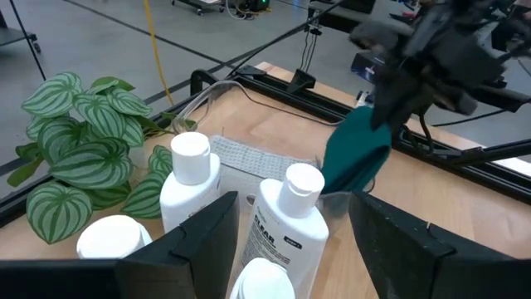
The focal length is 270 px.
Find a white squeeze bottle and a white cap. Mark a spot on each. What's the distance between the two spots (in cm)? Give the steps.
White squeeze bottle: pixel (288, 229), depth ~ 18.7 cm
White cap: pixel (191, 144), depth ~ 18.4 cm
Difference across the image ~ 8.9 cm
Depth difference = 18.7 - 18.4 = 0.3 cm
Distance = sqrt(difference across the image**2 + depth difference**2) = sqrt(8.9**2 + 0.3**2) = 8.9 cm
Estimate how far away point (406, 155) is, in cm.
55.9
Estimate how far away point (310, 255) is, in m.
0.194
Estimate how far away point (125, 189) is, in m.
0.311
